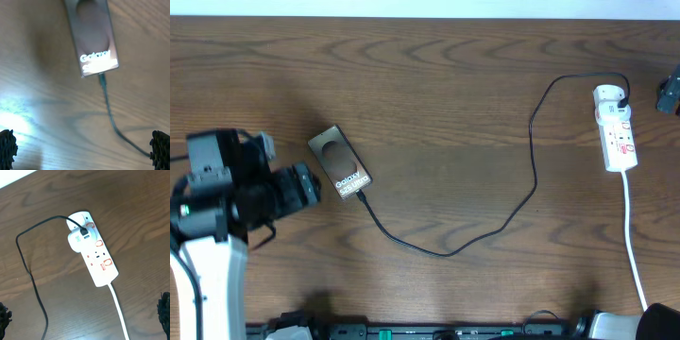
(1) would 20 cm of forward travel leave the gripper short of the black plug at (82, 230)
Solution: yes
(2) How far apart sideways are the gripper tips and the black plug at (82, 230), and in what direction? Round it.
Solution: right by 1 cm
